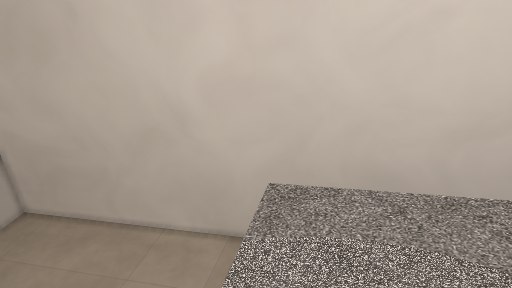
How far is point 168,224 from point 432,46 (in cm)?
137.4

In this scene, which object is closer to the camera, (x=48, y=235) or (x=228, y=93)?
(x=228, y=93)

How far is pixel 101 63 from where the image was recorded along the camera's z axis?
5.146 feet

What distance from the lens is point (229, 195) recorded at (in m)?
1.692

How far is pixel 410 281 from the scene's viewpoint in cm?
48.8

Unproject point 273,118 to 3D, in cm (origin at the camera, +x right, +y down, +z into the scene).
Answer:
(6.7, -9.7, 147.0)

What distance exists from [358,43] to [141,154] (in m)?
1.037

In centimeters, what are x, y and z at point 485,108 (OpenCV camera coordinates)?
(74.5, -11.5, 125.0)

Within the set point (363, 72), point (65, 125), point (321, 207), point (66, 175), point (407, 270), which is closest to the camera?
point (407, 270)

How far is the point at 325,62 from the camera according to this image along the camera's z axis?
4.341 feet

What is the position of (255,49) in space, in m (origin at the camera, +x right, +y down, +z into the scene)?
(-0.002, -0.336, 1.369)

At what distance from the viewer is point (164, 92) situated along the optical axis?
1549mm

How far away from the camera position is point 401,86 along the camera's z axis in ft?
4.233

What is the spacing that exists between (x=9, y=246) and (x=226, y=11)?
61.01 inches

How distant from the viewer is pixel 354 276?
0.503 m

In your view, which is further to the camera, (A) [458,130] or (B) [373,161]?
(B) [373,161]

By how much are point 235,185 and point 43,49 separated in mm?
989

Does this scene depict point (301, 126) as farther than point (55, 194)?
No

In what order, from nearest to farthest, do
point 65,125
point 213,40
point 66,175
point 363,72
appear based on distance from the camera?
1. point 363,72
2. point 213,40
3. point 65,125
4. point 66,175

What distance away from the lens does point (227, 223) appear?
5.800ft

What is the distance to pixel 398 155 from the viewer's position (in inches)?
55.14

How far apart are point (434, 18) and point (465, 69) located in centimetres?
19.2

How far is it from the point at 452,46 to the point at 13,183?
7.043 feet
